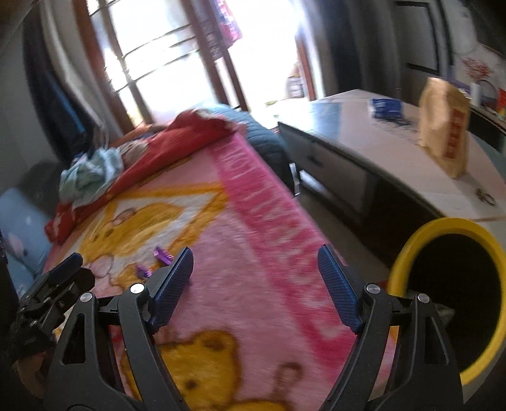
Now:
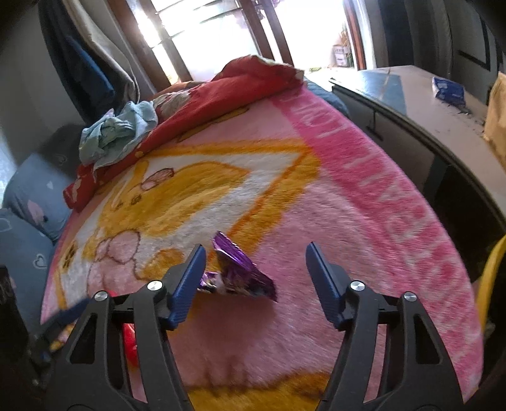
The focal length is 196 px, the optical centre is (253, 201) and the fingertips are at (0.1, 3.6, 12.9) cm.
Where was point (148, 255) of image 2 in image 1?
[119, 269]
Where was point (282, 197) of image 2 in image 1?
[201, 224]
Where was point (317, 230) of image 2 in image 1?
[219, 243]
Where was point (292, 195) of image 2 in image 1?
[206, 222]
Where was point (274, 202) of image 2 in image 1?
[196, 228]
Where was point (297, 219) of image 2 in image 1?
[208, 237]
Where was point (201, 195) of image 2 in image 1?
[153, 227]
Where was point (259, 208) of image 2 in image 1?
[187, 232]
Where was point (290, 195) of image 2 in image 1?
[206, 222]
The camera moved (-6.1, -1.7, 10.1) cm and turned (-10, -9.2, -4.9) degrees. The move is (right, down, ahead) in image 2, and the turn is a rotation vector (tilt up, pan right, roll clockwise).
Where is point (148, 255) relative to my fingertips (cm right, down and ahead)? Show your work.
In image 1: (119, 269)
Lens distortion: too large to triangulate
Depth ≈ 20.2 cm
Right of the camera ≈ -12.4 cm
Down from the camera ≈ 6.5 cm
Offset = (right, down, depth) - fingertips = (-12.4, 6.5, 20.2) - (0.1, 3.6, 12.9) = (-12.5, 2.9, 7.3) cm
Between the fingers? no
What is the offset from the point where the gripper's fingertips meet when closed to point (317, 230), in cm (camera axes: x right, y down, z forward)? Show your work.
In image 1: (219, 243)
Lens distortion: too large to triangulate
Depth ≈ 15.8 cm
Right of the camera ≈ 5.5 cm
Down from the camera ≈ 2.5 cm
Offset = (right, down, depth) - fingertips = (5.5, 2.5, 15.8) - (0.1, 3.6, 12.9) = (5.4, -1.1, 2.9) cm
Between the fingers? no
